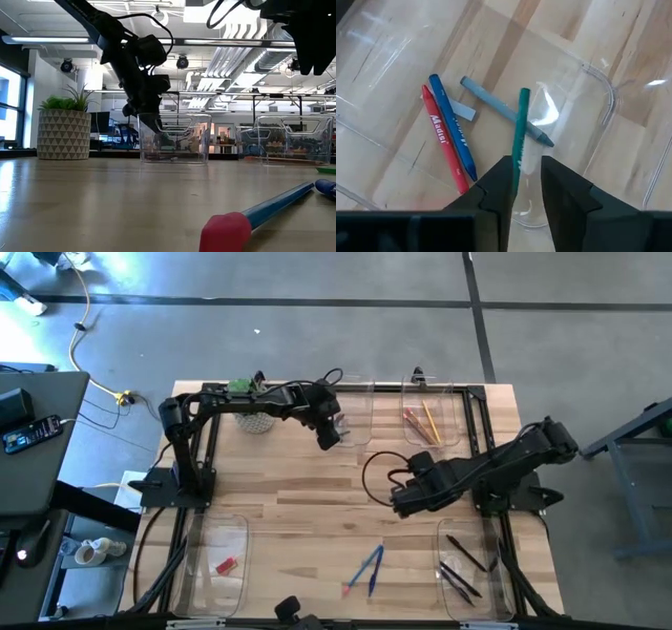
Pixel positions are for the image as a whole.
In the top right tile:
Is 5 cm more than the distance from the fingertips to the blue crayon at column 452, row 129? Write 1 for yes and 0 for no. 0
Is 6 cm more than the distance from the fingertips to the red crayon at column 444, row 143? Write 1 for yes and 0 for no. 0
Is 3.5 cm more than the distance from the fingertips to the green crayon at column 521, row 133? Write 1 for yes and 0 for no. 0
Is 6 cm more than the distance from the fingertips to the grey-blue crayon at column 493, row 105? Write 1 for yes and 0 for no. 0
